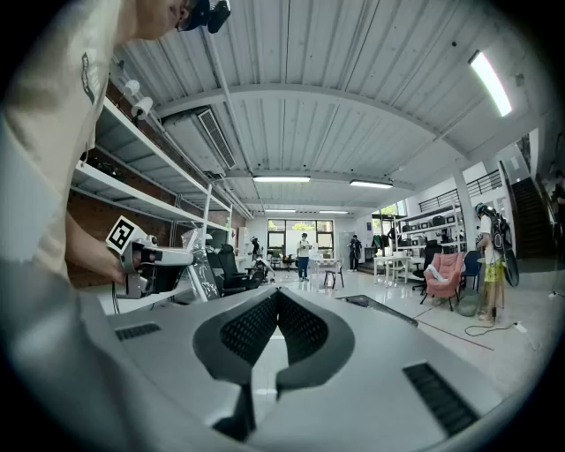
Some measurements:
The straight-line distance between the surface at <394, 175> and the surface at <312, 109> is 2.8 meters.
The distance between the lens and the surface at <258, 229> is 5.3 meters.
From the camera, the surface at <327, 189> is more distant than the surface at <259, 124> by 2.2 meters.
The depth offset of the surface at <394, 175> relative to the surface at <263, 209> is -2.4 meters.
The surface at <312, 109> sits 1.5 meters from the camera.
